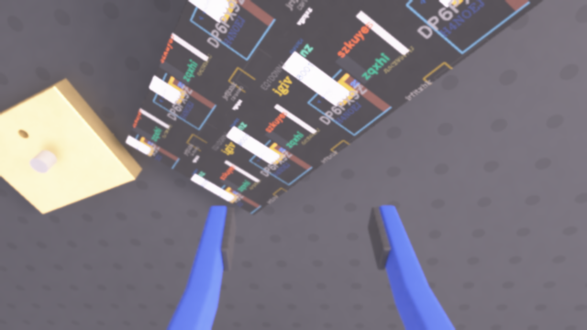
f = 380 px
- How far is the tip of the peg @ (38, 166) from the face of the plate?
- 1.0 cm
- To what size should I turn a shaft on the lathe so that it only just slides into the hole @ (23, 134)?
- 0.7 cm
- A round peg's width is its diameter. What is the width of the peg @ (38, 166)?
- 1.2 cm
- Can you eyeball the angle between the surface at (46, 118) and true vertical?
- 90 degrees
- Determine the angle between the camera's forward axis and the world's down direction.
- 37 degrees
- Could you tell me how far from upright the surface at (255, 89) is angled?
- 73 degrees
